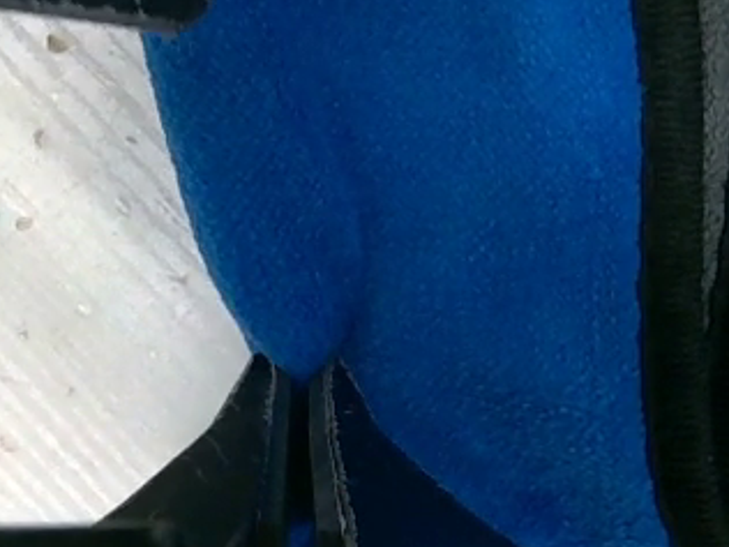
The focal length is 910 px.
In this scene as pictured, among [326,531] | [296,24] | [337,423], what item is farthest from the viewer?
[296,24]

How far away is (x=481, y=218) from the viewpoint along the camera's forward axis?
0.143m

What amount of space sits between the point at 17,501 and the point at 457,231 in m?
0.100

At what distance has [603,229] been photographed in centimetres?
14.4

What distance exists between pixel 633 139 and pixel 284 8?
5.7cm

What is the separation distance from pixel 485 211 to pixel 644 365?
3.6 centimetres

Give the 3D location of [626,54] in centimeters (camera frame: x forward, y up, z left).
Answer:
(13.8, 3.3, -3.9)

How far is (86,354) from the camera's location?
0.162 meters

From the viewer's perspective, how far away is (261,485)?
9.1 centimetres

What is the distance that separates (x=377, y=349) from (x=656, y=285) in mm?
45

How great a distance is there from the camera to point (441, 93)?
13.9cm

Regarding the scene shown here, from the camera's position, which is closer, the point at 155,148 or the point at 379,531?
the point at 379,531

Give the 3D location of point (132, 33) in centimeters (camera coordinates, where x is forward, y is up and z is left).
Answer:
(14.6, 3.9, 3.8)

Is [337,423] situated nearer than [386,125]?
Yes

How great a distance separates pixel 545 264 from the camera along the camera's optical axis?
0.477 ft

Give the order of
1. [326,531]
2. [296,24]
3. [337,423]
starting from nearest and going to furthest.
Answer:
[326,531]
[337,423]
[296,24]

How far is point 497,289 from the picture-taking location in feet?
0.479

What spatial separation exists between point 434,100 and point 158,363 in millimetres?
68

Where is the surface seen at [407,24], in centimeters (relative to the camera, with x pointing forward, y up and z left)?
(13.7, 3.7, -0.6)

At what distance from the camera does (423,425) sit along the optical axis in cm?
15.0

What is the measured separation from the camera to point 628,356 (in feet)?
0.489

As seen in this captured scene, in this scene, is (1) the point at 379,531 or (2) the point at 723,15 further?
(2) the point at 723,15

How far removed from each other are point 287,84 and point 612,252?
57mm
